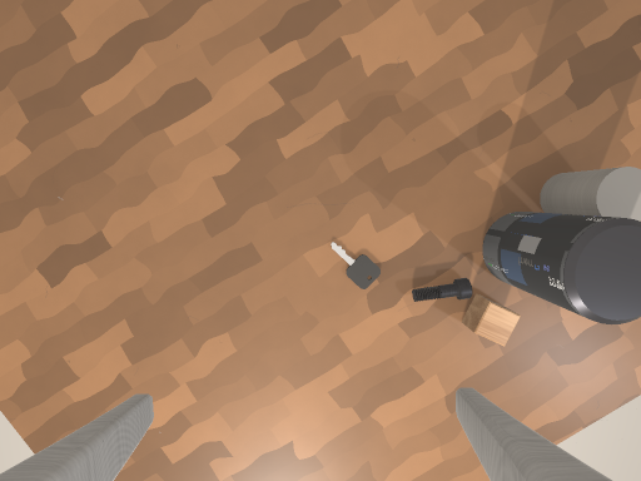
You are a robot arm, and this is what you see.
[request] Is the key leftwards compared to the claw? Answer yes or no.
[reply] no
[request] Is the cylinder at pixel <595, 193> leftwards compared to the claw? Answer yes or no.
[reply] no
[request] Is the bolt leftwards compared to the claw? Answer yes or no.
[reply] no
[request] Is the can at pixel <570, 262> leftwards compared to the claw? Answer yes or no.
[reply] no
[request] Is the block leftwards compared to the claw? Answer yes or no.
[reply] no
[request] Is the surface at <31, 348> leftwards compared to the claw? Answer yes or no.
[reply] yes
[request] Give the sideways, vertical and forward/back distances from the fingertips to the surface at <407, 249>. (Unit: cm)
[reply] right by 8.1 centimeters; up by 2.5 centimeters; forward by 22.3 centimeters
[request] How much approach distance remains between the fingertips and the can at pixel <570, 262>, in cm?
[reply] 10.6 centimeters
